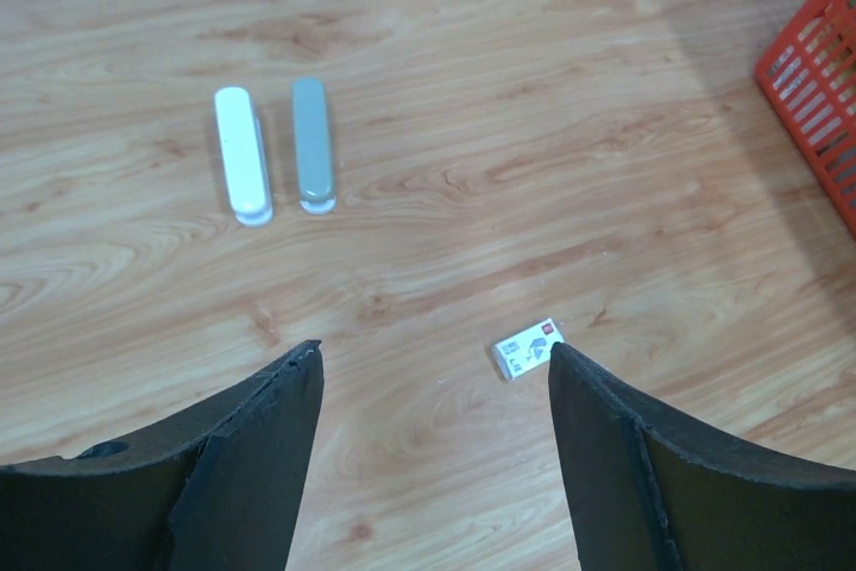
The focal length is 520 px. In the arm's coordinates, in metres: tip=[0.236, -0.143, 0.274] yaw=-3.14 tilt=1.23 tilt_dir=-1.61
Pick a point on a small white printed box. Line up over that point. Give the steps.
Small white printed box: pixel (523, 350)
Spot straight below the gripper: (389, 425)
Gap right in the image: about 0.104 m
Gap up in the image: about 0.060 m
Image right, in the arm's axes = (cos(yaw), sin(yaw)) = (cos(-3.14), sin(-3.14)) = (-1.000, -0.002)
Image up, in the arm's axes = (-sin(yaw), cos(yaw)) = (0.002, -1.000)
Move = gap right * image right + gap up * image up = 0.104 * (-1.000, -0.002) + 0.060 * (0.002, -1.000) = (-0.104, -0.060) m
New position = tip + move = (0.236, -0.143) + (-0.104, -0.060) = (0.132, -0.203) m
Length of the move = sqrt((-0.104)^2 + (-0.060)^2) = 0.120 m
Lined up already (within 0.02 m)? 0.120 >= 0.02, so no
